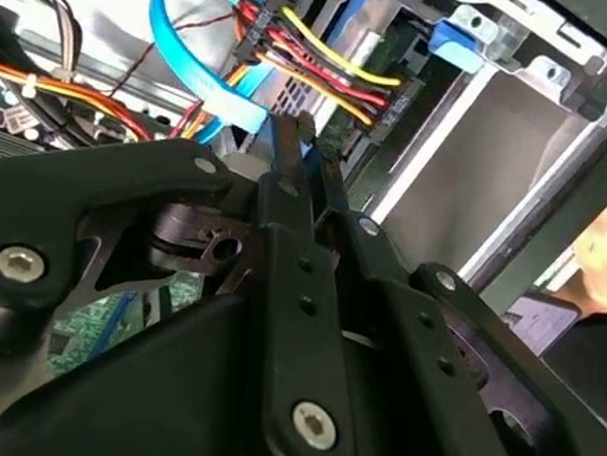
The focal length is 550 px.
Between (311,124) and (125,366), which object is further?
(311,124)

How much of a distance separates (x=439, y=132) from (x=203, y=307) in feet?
0.438

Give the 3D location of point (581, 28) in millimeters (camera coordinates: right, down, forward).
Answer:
(82, -59, 165)

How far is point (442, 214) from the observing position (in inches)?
10.59

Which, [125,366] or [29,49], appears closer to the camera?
[125,366]

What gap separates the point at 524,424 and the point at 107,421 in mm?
74

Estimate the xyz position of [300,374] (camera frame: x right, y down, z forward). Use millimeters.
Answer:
(-1, 18, 71)

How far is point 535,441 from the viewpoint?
0.098 meters

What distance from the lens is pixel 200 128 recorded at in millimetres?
264

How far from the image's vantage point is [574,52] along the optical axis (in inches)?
6.69

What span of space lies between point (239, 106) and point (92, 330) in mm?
289

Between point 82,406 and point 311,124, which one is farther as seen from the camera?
point 311,124

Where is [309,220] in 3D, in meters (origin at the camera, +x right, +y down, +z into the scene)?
(0.001, -0.002, 0.115)

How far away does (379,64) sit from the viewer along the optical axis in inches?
7.16

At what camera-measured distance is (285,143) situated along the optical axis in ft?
0.462

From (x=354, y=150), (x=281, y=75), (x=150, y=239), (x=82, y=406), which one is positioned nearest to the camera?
(x=82, y=406)

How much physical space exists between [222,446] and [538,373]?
66 mm

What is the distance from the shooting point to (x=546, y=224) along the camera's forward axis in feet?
0.668

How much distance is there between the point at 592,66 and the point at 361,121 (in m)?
0.074

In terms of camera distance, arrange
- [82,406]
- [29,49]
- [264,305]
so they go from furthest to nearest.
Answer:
[29,49] → [264,305] → [82,406]

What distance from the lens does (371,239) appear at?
0.403ft

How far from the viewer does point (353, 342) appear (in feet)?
0.312
